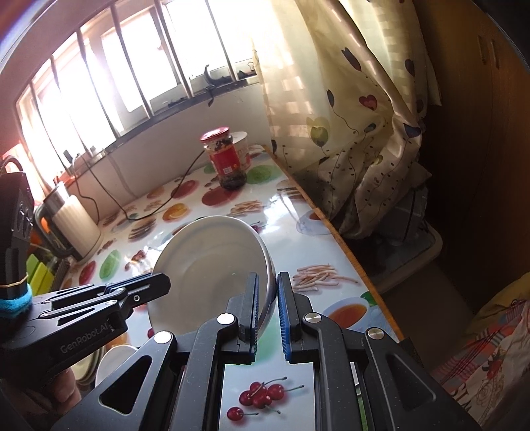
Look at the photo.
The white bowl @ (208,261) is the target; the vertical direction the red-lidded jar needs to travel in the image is down.
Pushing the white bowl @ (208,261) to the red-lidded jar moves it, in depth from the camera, farther
